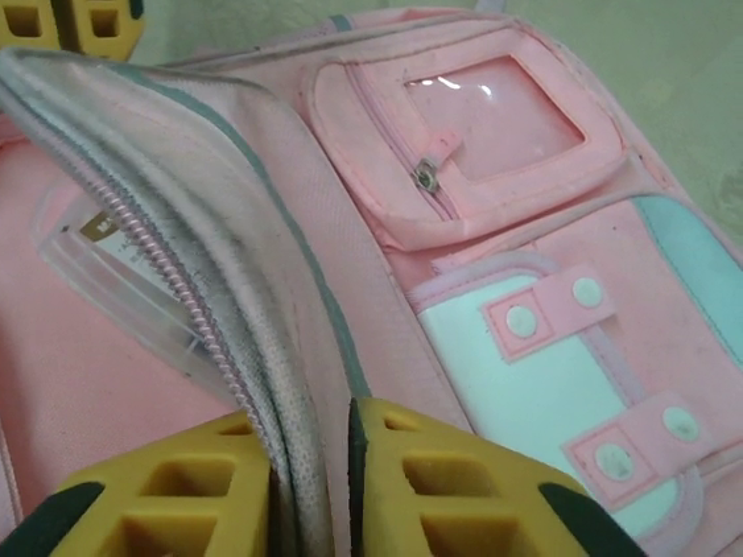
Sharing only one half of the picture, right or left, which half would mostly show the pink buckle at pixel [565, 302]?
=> right
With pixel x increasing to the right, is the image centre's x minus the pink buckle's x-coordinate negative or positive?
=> negative
